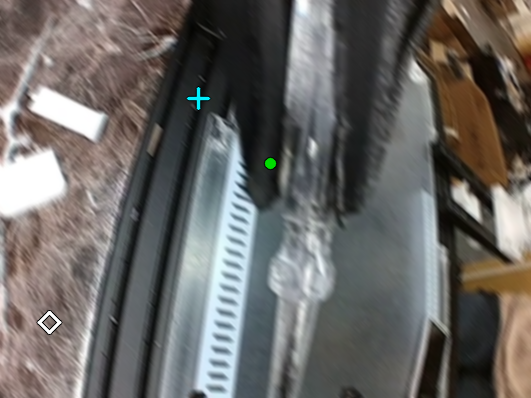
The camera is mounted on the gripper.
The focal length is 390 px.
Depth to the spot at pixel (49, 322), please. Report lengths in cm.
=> about 23.2 cm
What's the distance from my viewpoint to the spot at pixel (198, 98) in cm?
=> about 36.9 cm
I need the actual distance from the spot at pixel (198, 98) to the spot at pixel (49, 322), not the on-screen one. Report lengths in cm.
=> about 24.3 cm
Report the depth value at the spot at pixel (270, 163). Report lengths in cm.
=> about 6.6 cm
